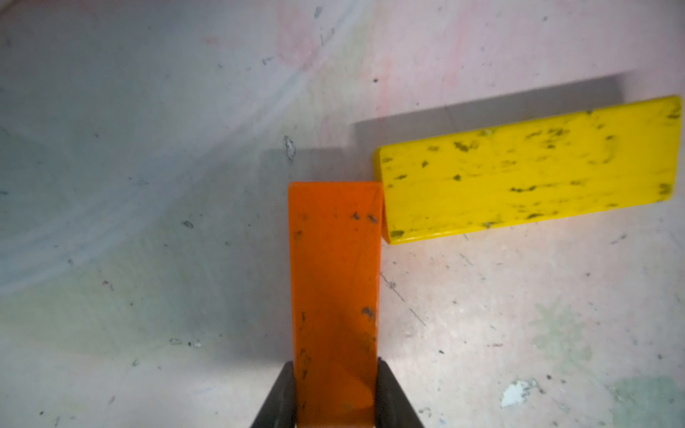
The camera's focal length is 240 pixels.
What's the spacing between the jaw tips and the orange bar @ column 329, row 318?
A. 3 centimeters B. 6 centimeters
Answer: A
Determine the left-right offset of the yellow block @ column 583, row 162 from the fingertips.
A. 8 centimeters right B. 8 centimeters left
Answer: A
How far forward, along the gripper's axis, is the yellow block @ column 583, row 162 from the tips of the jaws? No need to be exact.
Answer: 1 centimeter
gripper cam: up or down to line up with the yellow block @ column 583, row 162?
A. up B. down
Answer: A
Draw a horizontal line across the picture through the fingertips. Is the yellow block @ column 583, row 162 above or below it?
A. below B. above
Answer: B
